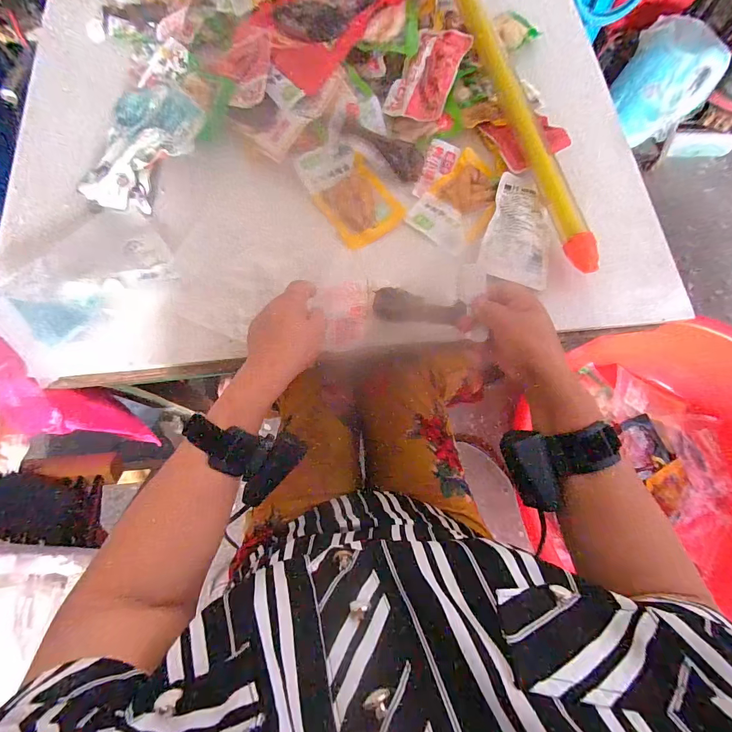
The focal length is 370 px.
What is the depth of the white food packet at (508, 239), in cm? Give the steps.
Edges: (513, 173), (513, 282)
Real size: about 12.8 cm
Size in the image = 282 - 173 = 109 px
Depth = focal length * real size / size in the image = 370 * 12.8 / 109 = 43.4 cm
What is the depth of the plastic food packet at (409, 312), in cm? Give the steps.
Edges: (314, 300), (485, 284)
Real size: about 18.3 cm
Size in the image = sqrt((485 - 314)^2 + (300 - 284)^2) = 172 px
Depth = focal length * real size / size in the image = 370 * 18.3 / 172 = 39.4 cm
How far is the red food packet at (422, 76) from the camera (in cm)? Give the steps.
Edges: (450, 29), (410, 119)
Real size: about 12.5 cm
Size in the image = sqrt((450 - 410)^2 + (119 - 29)^2) = 98 px
Depth = focal length * real size / size in the image = 370 * 12.5 / 98 = 47.2 cm
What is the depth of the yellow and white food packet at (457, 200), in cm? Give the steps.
Edges: (490, 169), (427, 239)
Real size: about 11.5 cm
Size in the image = sqrt((490 - 427)^2 + (239 - 169)^2) = 94 px
Depth = focal length * real size / size in the image = 370 * 11.5 / 94 = 45.3 cm
